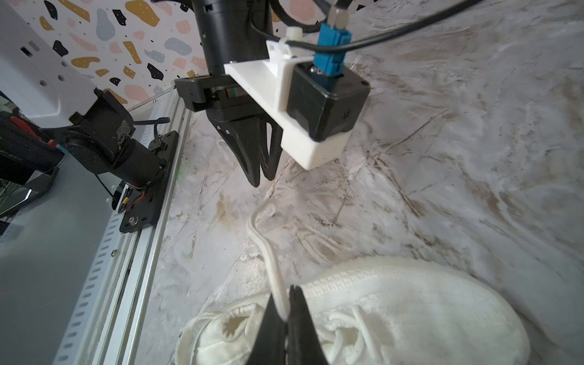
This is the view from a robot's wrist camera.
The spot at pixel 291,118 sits 11.9 cm from the camera.
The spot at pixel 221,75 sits 15.2 cm from the camera.
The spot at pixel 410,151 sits 23.7 cm from the camera.
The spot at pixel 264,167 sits 22.7 cm from the camera.
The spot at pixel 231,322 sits 14.5 cm from the camera.
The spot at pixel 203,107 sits 17.1 cm from the camera.
